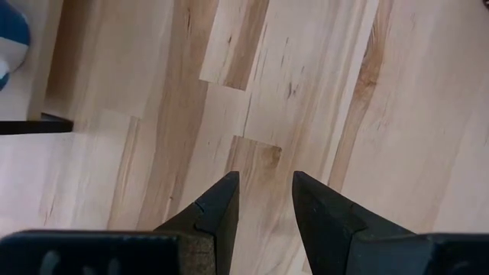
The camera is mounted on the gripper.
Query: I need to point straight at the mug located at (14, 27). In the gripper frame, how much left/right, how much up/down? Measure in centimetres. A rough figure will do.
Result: Left: 18 cm, then up: 7 cm
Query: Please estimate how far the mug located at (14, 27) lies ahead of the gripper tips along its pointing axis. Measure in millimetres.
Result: ~105 mm
